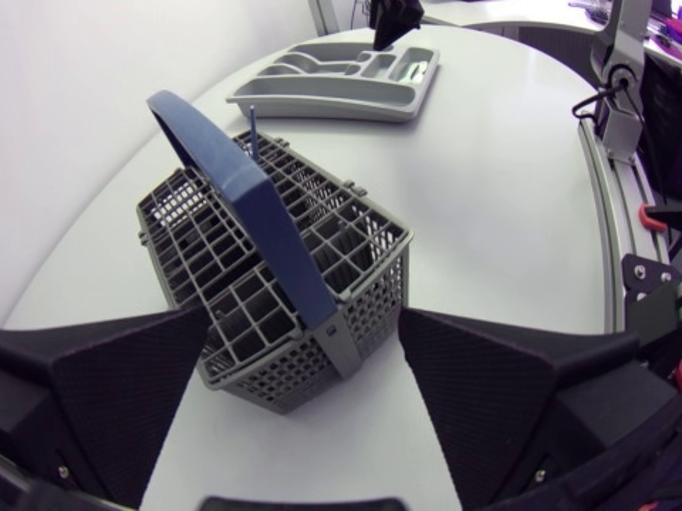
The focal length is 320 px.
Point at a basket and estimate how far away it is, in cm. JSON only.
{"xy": [284, 254], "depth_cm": 13.0}
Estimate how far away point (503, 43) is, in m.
0.596
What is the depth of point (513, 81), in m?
0.471
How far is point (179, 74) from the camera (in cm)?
74.7
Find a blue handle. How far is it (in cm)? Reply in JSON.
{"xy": [209, 154], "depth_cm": 12.1}
